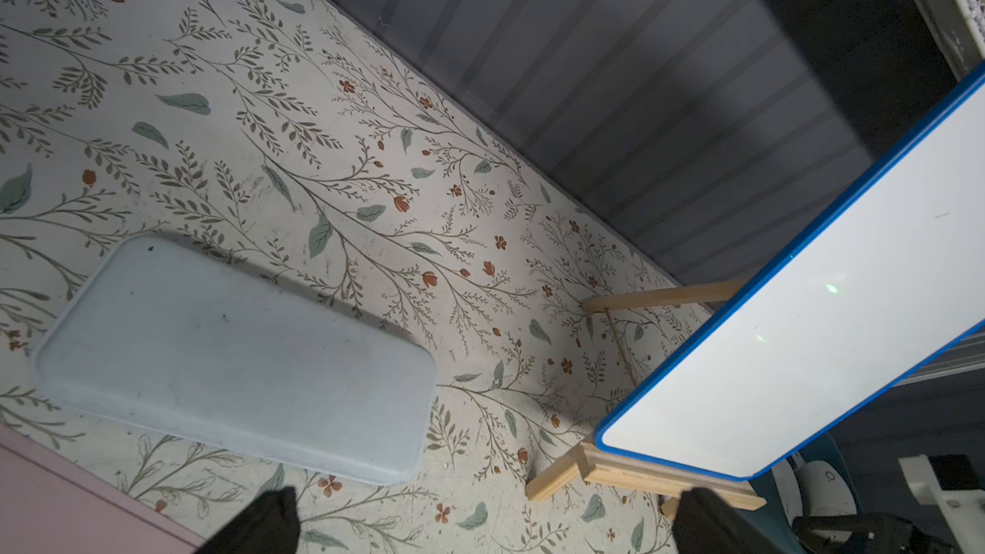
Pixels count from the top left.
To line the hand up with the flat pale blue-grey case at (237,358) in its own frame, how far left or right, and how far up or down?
13.7 cm left and 5.1 cm down

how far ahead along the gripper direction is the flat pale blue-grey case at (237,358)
12.2 cm

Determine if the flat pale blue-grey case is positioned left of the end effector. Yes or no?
yes

